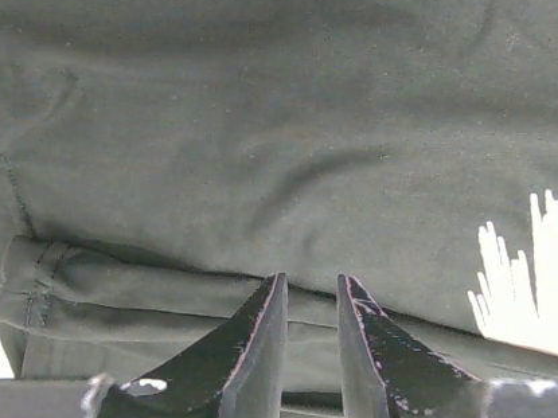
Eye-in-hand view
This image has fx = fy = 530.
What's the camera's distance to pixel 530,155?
Approximately 6.7 inches.
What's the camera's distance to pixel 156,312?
Approximately 8.7 inches.
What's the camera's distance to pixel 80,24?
Approximately 6.6 inches.
